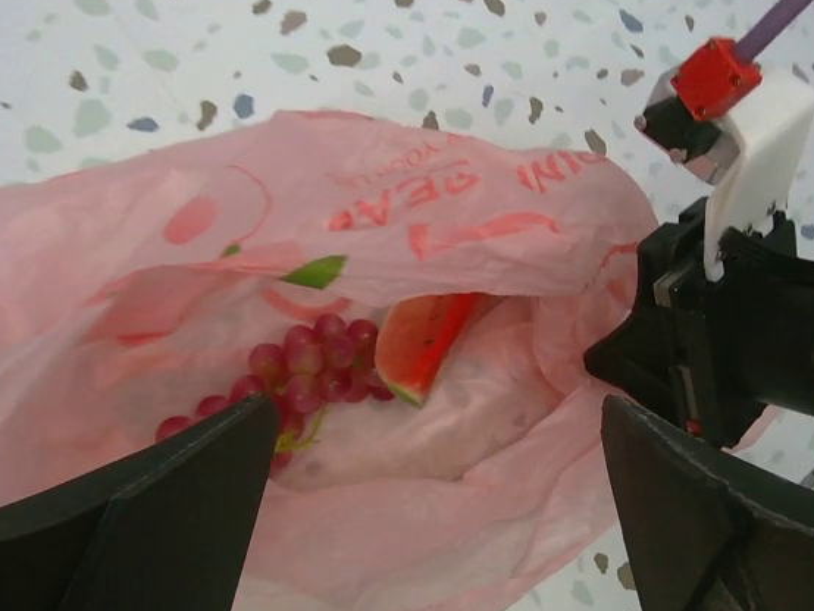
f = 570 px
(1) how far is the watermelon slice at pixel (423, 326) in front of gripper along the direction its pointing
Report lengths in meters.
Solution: approximately 0.103 m
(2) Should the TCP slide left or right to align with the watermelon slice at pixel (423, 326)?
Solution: left
